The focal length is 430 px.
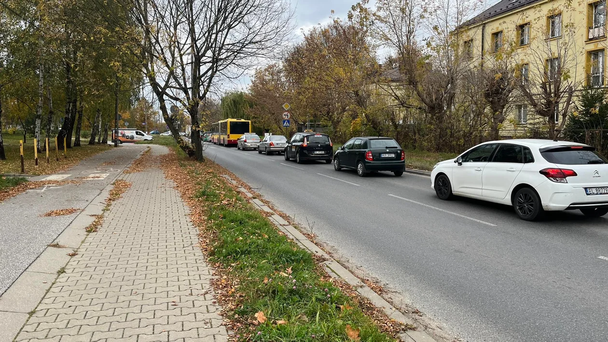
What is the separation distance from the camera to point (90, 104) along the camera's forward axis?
27.8 m

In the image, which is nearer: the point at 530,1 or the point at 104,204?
the point at 104,204

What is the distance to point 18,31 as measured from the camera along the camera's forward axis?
19484 millimetres

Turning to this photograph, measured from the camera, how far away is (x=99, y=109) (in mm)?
32188

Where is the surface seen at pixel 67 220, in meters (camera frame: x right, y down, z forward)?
(-4.03, 0.85, 7.30)

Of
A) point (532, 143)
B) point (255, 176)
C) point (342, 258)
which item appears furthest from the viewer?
point (255, 176)

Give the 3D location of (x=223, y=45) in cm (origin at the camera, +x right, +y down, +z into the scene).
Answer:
(-346, -540, 1844)

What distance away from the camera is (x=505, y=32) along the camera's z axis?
1126 inches

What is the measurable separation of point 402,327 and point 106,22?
18696 millimetres

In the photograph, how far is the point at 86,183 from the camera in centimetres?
1244

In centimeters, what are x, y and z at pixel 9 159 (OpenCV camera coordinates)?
(-1312, -52, 1912)

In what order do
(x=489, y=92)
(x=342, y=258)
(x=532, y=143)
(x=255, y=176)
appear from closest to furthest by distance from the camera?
(x=342, y=258) < (x=532, y=143) < (x=255, y=176) < (x=489, y=92)

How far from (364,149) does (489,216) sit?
7.94m

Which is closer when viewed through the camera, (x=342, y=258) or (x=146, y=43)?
(x=342, y=258)

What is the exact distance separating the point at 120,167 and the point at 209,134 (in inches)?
1729

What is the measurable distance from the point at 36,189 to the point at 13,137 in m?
49.3

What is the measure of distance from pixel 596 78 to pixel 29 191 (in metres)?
27.8

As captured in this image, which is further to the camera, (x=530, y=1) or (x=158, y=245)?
(x=530, y=1)

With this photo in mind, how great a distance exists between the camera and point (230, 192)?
10.4 m

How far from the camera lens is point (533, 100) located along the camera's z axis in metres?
16.6

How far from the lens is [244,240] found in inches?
226

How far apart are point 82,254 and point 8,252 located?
88 centimetres

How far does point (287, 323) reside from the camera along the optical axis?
3410 millimetres
